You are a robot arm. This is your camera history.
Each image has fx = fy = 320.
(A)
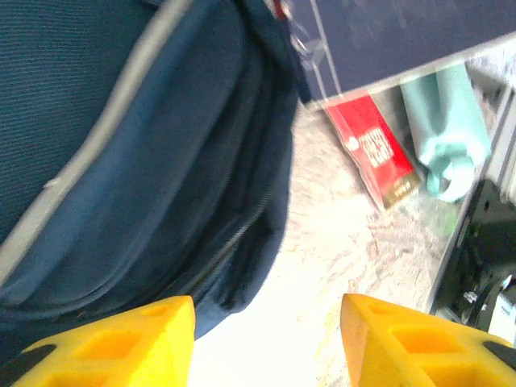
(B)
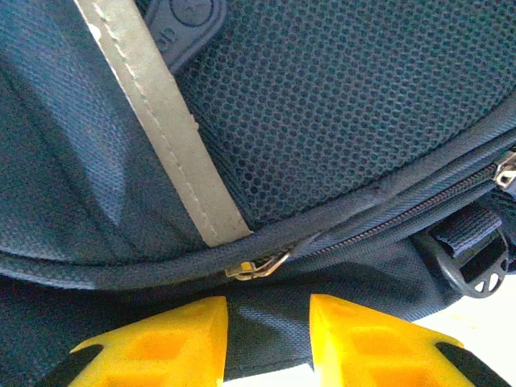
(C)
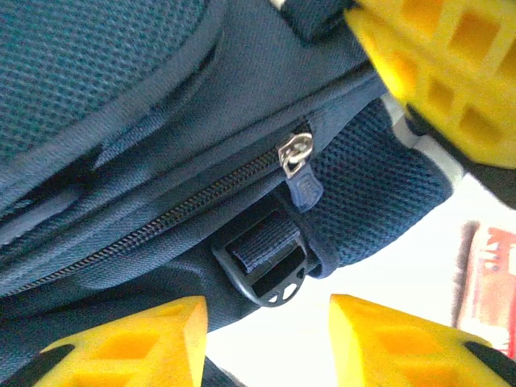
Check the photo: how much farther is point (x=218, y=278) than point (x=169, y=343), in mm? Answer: Around 59 millimeters, I think.
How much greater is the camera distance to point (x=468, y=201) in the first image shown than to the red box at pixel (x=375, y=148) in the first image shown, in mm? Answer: Close to 54 millimeters.
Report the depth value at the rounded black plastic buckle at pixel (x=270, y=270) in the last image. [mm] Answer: Somewhere near 120 millimeters.
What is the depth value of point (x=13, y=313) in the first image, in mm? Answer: Somewhere near 146 millimeters.
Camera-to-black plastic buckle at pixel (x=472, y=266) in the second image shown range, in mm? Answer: Estimated at 115 millimeters.
